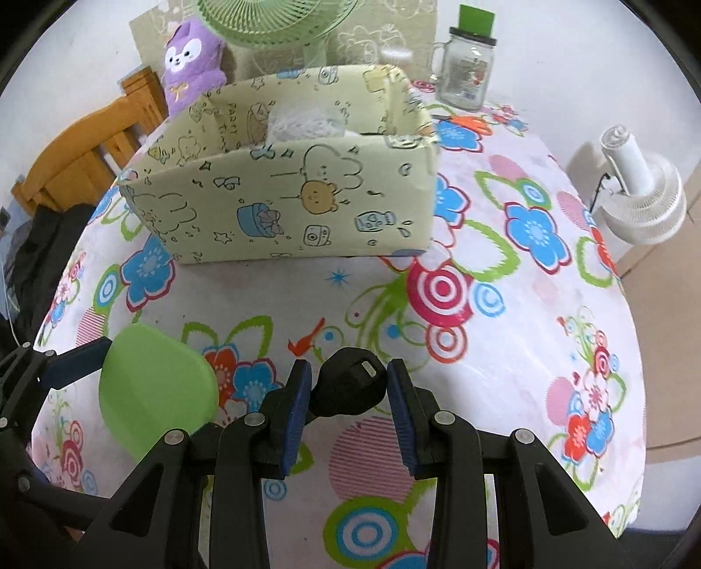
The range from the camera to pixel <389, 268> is 19.3 centimeters.
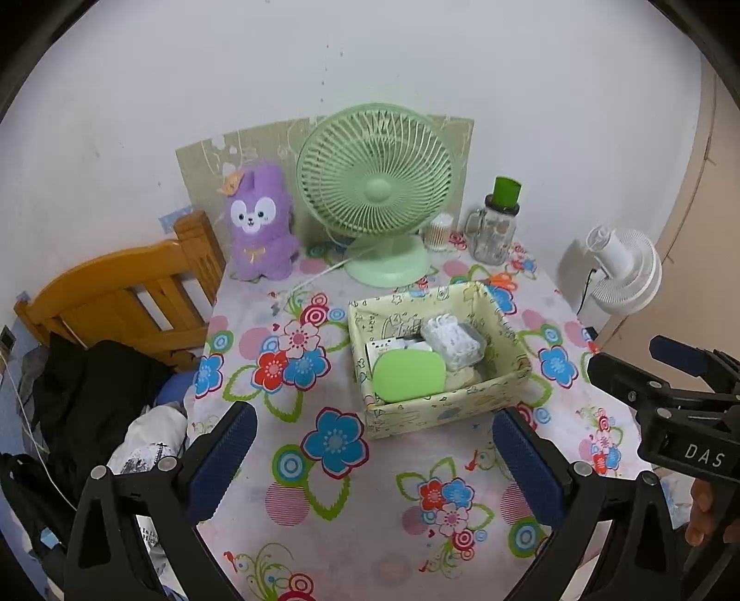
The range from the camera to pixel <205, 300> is 65.1 centimeters.
